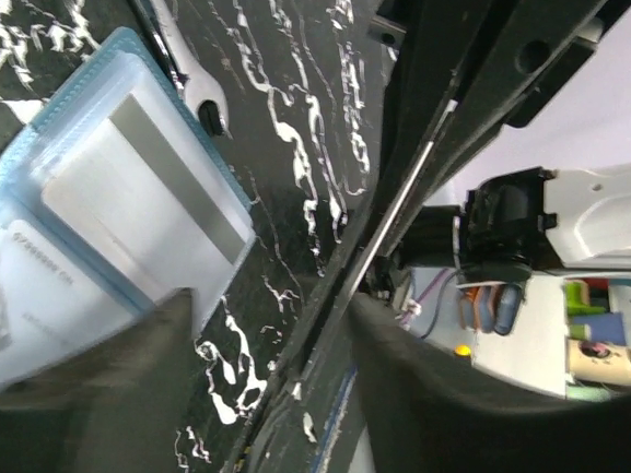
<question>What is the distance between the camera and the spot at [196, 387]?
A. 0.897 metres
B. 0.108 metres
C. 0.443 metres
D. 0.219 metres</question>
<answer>D. 0.219 metres</answer>
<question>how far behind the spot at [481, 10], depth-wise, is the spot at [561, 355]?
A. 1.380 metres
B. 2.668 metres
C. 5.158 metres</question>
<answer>B. 2.668 metres</answer>
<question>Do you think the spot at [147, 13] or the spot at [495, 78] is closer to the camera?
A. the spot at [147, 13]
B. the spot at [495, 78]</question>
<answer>B. the spot at [495, 78]</answer>
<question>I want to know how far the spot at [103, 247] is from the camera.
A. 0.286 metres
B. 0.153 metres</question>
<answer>B. 0.153 metres</answer>
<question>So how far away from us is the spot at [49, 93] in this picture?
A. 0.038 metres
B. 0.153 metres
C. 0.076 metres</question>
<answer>B. 0.153 metres</answer>
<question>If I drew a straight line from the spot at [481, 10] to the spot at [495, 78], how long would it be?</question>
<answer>0.020 metres</answer>
